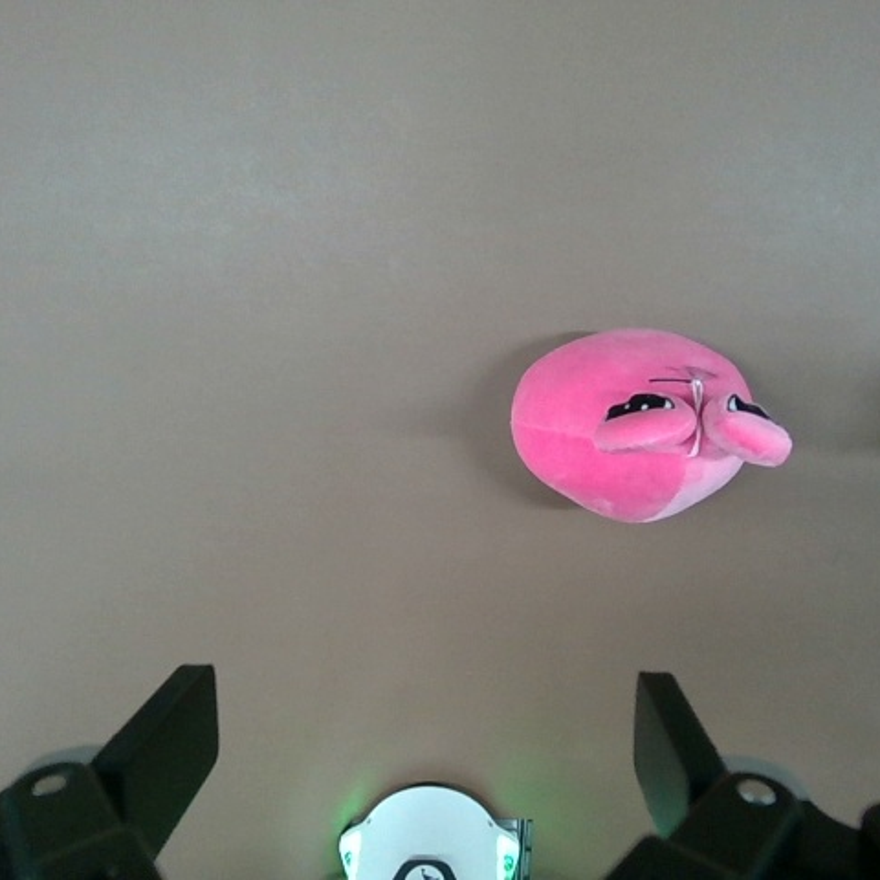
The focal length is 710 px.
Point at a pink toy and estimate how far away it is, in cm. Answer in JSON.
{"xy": [635, 422], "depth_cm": 43.6}
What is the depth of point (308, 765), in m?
0.70
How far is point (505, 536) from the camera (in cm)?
64.3
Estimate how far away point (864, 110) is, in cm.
55.5
